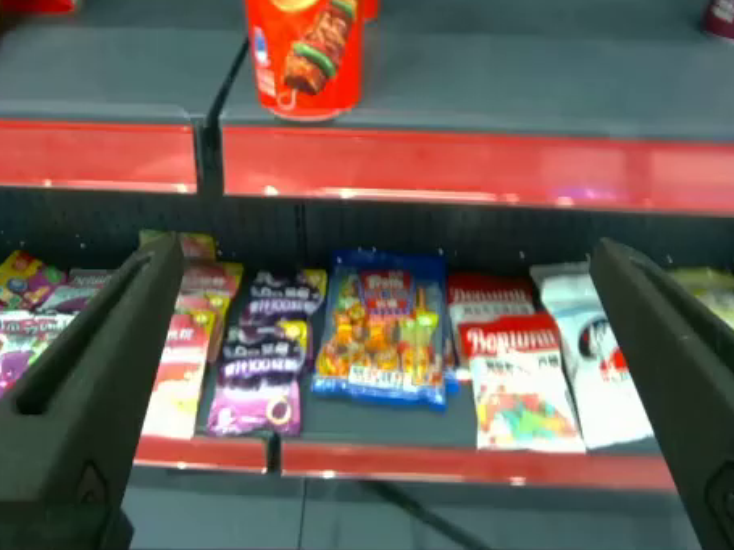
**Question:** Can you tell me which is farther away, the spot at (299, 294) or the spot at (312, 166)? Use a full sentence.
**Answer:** Out of the spot at (299, 294) and the spot at (312, 166), the one further from the camera is the spot at (299, 294).

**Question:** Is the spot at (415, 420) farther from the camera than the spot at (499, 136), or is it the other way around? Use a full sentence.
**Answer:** Between the spot at (415, 420) and the spot at (499, 136), the one lying at greater depth is the spot at (415, 420).

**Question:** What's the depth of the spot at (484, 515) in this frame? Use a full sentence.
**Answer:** The z-distance from the camera to the spot at (484, 515) is 0.946 m.

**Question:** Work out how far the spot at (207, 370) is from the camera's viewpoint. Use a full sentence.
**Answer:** The spot at (207, 370) has a depth from the camera of 0.657 m.

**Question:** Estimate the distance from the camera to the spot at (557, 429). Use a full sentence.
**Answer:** From where the picture was taken, the spot at (557, 429) is about 0.621 m away.

